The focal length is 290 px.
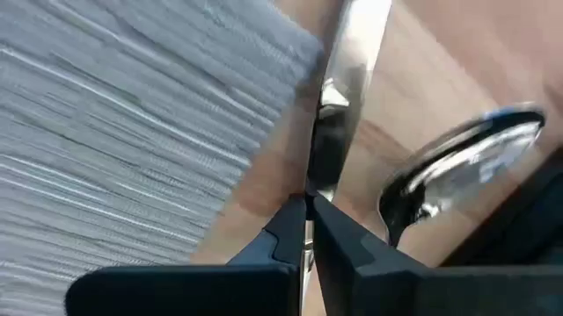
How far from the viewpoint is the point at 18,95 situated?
8.4 cm

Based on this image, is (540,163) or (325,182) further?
(540,163)

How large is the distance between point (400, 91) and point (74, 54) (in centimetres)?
11.0

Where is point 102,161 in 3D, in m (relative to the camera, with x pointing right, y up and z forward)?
(-0.061, -0.001, 0.097)

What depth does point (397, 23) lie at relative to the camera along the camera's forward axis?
9.6cm

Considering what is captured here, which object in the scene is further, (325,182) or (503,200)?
(503,200)

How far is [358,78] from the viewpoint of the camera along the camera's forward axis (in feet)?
0.32

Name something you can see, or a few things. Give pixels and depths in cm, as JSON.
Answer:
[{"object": "spoon", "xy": [462, 167], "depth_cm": 12.0}, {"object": "knife", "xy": [339, 104], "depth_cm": 9.8}]

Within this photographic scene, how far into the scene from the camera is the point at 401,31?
0.323 feet

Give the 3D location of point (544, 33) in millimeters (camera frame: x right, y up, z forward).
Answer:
(102, 49, 110)

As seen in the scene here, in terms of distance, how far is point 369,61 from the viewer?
94 millimetres

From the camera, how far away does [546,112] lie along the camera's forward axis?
0.13 m

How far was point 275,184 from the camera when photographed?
11.3cm

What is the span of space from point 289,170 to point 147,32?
0.07 metres

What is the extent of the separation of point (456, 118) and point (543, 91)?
4.1 centimetres

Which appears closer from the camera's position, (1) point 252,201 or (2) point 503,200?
(1) point 252,201

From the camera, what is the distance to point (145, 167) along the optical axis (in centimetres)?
10.0

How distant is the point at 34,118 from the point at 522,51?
17.6 cm
